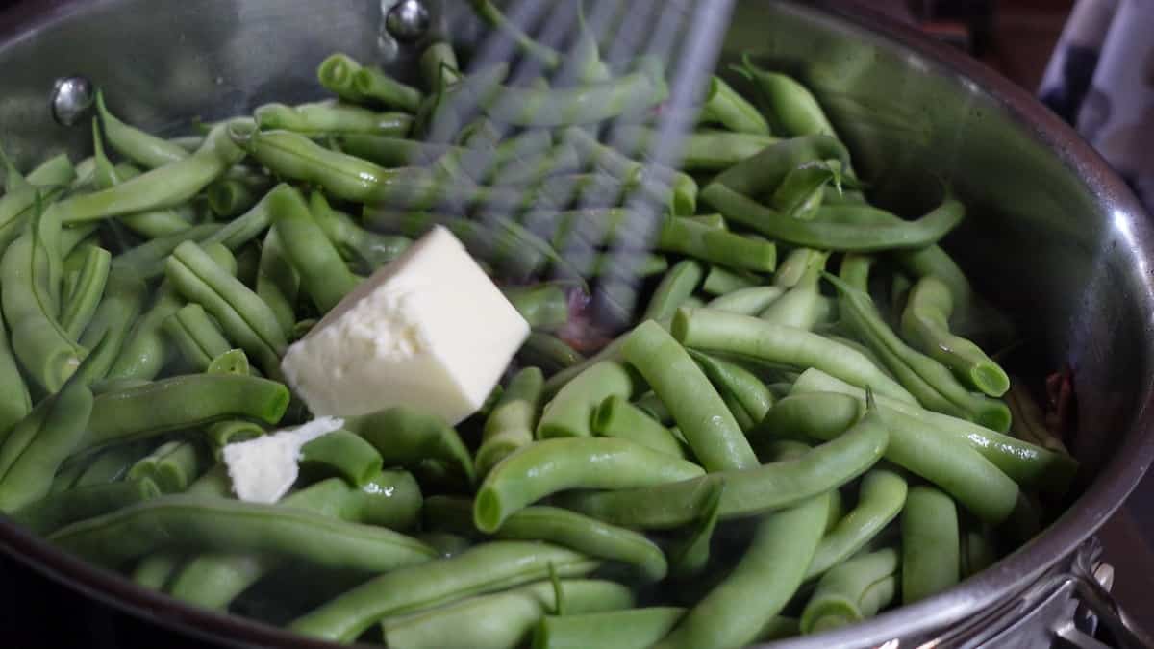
distance camera to the green bean located at (x=236, y=536) - 33.5 centimetres
Distance (the green bean located at (x=236, y=536), the butter pat located at (x=410, y=337)) - 6.6 centimetres
more distant of the spot at pixel (x=57, y=72) / the butter pat located at (x=410, y=337) - The spot at pixel (x=57, y=72)
the spot at pixel (x=143, y=449) depth value - 37.1 centimetres
camera-to-spot at pixel (x=1100, y=237) distance - 42.4 centimetres
